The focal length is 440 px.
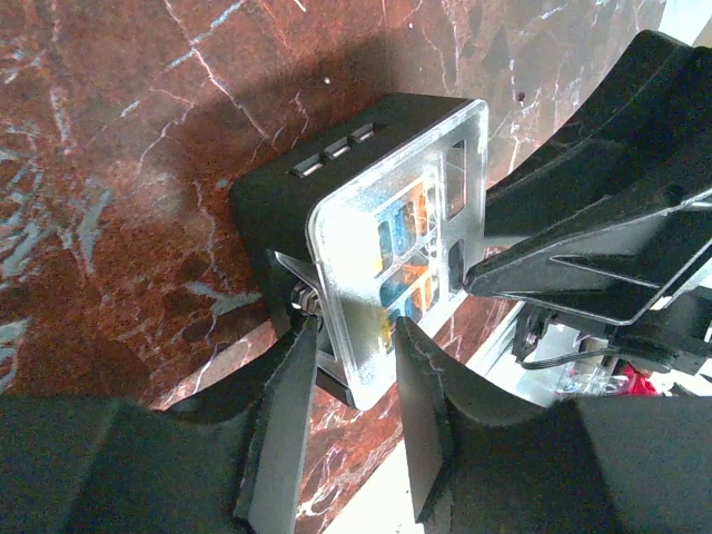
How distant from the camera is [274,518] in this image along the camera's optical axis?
8.4cm

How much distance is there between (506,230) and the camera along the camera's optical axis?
7.99 inches

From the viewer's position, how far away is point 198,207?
117 mm

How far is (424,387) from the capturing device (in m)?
0.091

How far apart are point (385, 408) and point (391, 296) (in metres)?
0.131

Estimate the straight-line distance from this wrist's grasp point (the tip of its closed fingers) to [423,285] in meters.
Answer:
0.032

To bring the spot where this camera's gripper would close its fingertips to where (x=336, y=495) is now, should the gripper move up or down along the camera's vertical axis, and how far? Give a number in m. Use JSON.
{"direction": "down", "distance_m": 0.107}

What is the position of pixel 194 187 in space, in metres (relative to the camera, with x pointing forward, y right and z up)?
(0.114, -0.043, 0.021)

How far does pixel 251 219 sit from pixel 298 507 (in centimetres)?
15.8

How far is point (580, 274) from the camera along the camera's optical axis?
18.3cm

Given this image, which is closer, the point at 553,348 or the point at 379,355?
the point at 379,355

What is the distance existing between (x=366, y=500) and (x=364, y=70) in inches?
9.63

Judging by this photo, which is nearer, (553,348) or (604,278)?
(604,278)

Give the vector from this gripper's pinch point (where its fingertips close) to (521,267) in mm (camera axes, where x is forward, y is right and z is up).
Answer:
(24, 72, 18)

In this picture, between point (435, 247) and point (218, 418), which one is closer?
point (218, 418)

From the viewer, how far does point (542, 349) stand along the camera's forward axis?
18.68 inches

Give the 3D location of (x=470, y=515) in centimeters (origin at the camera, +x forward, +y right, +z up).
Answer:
(6.6, 1.7, -3.8)

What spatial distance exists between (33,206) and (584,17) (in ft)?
1.147

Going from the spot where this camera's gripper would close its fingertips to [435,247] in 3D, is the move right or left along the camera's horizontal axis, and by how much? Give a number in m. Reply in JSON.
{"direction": "right", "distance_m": 0.034}

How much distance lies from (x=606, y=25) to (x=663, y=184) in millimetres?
271

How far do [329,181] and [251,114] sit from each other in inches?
1.23

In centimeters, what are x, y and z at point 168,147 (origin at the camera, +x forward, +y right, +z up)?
(10.6, -4.6, 3.0)

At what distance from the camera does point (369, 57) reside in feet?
0.490

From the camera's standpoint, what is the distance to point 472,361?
0.350 metres

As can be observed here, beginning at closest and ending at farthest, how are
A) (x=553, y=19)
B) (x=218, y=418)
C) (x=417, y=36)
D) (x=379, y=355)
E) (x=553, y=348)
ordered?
(x=218, y=418), (x=379, y=355), (x=417, y=36), (x=553, y=19), (x=553, y=348)

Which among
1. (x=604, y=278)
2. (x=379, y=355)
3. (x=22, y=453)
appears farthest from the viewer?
(x=604, y=278)

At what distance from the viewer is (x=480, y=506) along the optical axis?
0.061 m
